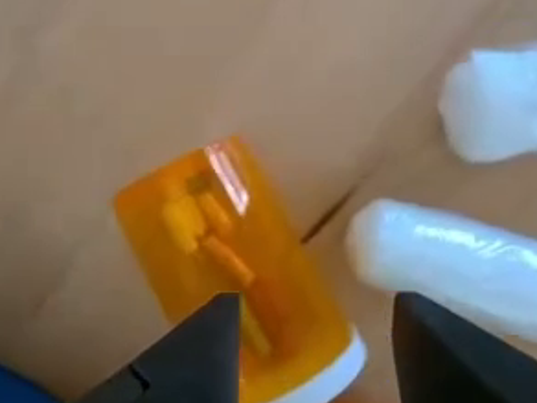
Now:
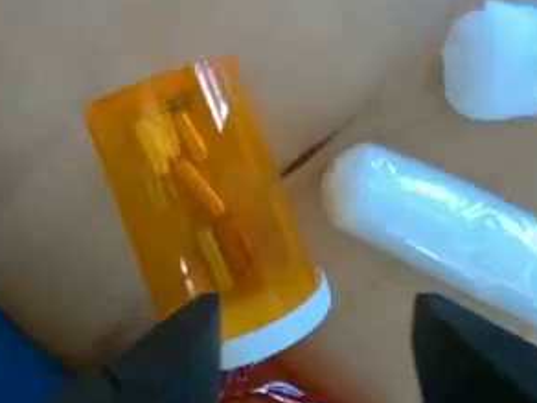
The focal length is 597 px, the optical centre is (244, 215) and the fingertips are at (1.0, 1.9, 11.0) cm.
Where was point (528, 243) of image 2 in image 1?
out of view
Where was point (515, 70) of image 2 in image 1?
[509, 112]
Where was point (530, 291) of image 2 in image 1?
out of view
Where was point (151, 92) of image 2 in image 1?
[172, 177]
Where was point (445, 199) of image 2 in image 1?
[463, 241]
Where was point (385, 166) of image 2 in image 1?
[400, 218]
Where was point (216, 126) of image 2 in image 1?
[233, 201]
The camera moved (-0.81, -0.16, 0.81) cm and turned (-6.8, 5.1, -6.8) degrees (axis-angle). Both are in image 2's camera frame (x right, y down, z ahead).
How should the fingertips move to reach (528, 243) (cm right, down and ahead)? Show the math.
In image 1: out of view, so can't triangulate
Depth: about 15.3 cm
Right of the camera = (x - centre x) * depth / focal length = (528 - 244) * 15.3 / 597 = 7.3 cm
Down from the camera = (y - centre y) * depth / focal length = (243 - 215) * 15.3 / 597 = 0.7 cm
Offset = (right, down, depth) - fingertips = (7.3, 0.7, 15.3) - (1.0, 1.9, 11.0) = (6.3, -1.2, 4.3) cm
Between the fingers? no
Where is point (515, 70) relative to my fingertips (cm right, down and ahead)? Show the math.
In image 1: (509, 112)
Lens distortion: small
Corrected for the turn = (509, 112) rotated by (6.8, -5.1, 6.8) degrees = (467, 71)
Parallax in x = 467 - 515 = -48 px
Pixels from centre = 467 - 244 = 223 px
Depth = (focal length * move right - pixels from centre * move ahead) / parallax = (597 * (-0.81) - 223 * 0.81) / (-48) = (-483.57 - 180.63) / (-48) = -664.2 / (-48) = 13.8 cm
Right of the camera = (x - centre x) * depth / focal length = (515 - 244) * 13.8 / 597 = 6.3 cm
Down from the camera = (y - centre y) * depth / focal length = (70 - 215) * 13.8 / 597 = -3.4 cm
Offset = (right, down, depth) - fingertips = (6.3, -3.4, 13.8) - (1.0, 1.9, 11.0) = (5.3, -5.3, 2.8) cm
Between the fingers? no
